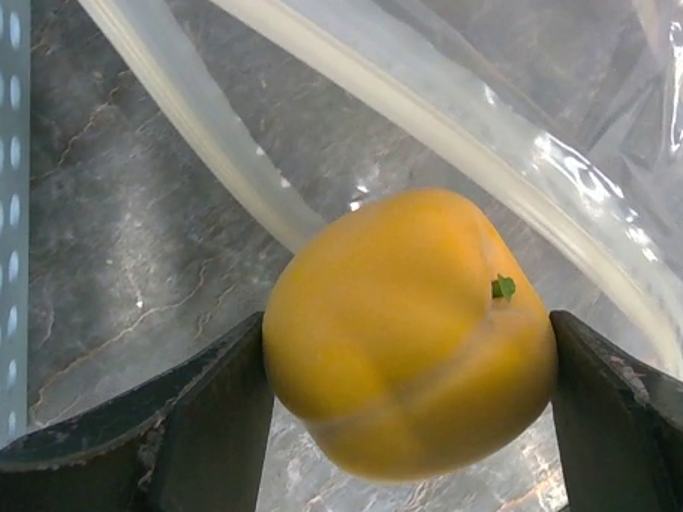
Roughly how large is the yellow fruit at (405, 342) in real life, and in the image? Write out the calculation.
True size ~ 5.7 cm
Endpoints: (331, 225), (478, 458)
Apparent size = sqrt((478 - 331)**2 + (458 - 225)**2) = 275 px
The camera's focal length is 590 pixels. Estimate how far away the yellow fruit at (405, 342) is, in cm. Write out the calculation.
Distance = focal length * true size / apparent size = 590 * 5.7 / 275 = 12.2 cm
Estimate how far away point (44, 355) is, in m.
0.176
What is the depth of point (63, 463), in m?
0.060
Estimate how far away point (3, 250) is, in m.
0.140
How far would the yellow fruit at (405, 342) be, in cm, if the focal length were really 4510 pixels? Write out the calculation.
Distance = focal length * true size / apparent size = 4510 * 5.7 / 275 = 93.5 cm
